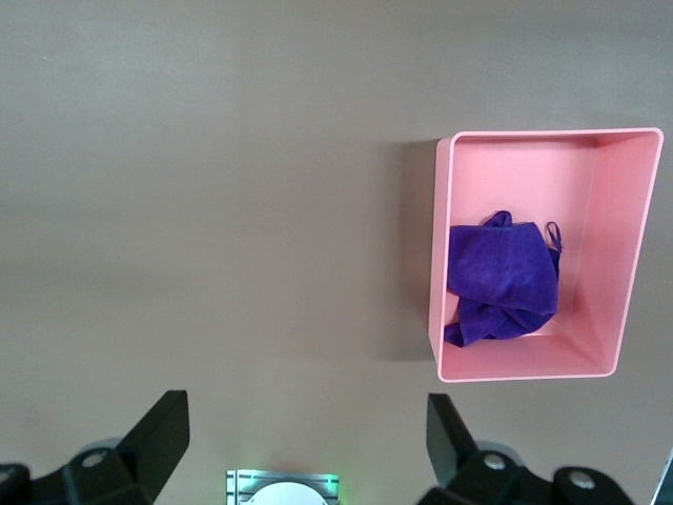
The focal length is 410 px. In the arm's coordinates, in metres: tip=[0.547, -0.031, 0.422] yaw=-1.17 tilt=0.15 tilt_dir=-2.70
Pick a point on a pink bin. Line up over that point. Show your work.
Pink bin: at (437, 263)
Where the gripper would land: (326, 215)
Error right in the image ≈ 0.151 m
Error up in the image ≈ -0.060 m
Image right, in the arm's axes = (cos(yaw), sin(yaw)) = (cos(-1.17), sin(-1.17)) = (0.390, -0.921)
Image up, in the arm's axes = (-sin(yaw), cos(yaw)) = (0.921, 0.390)
Move = error right · image right + error up · image up = 0.151 · (0.390, -0.921) + (-0.060) · (0.921, 0.390) = (0.004, -0.162) m
Goal = tip + move = (0.547, -0.031) + (0.004, -0.162) = (0.551, -0.193) m
Length of the move = √(0.004² + (-0.162)²) = 0.162 m
Lined up before moving (within 0.02 m)? 0.162 ≥ 0.02, so no
